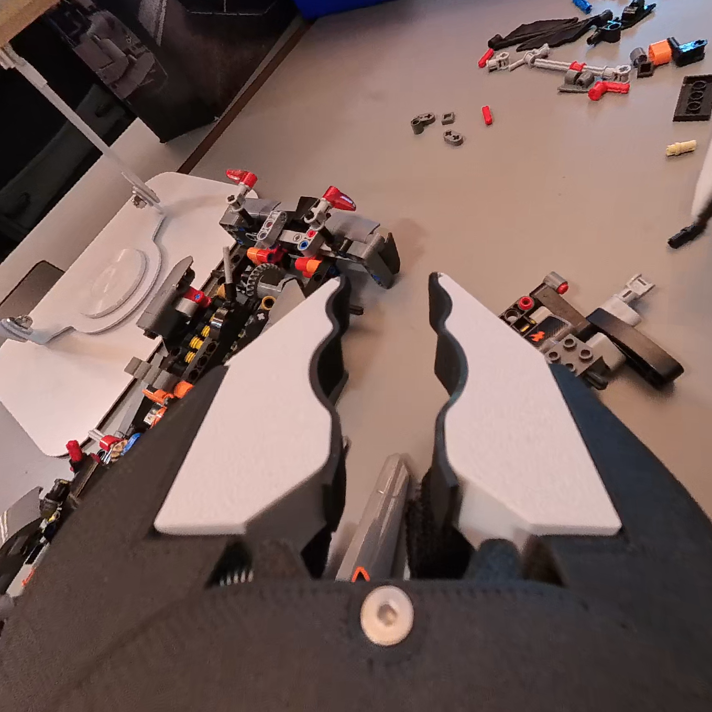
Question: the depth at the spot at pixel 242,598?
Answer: 5.5 cm

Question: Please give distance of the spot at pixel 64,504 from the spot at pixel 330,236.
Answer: 17.8 cm

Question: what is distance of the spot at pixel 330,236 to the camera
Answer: 22.1 cm

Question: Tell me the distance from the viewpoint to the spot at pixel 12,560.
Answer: 19.9 cm

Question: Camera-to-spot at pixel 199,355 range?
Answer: 22.5 cm

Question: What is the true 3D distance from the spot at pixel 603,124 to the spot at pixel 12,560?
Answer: 35.8 cm

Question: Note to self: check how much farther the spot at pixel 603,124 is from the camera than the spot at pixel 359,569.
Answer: 5.0 cm

